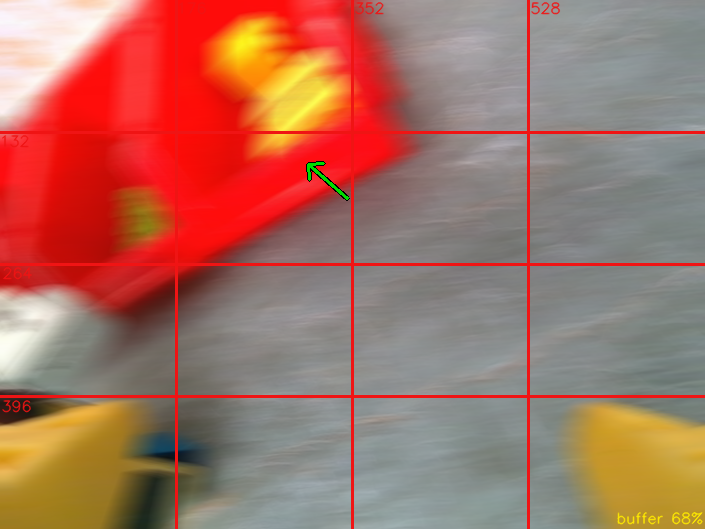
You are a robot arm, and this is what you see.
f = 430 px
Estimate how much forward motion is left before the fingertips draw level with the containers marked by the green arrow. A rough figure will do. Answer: 137 mm
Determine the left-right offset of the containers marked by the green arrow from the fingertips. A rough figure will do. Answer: 23 mm to the left
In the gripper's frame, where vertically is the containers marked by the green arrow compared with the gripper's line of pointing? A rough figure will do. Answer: 24 mm up
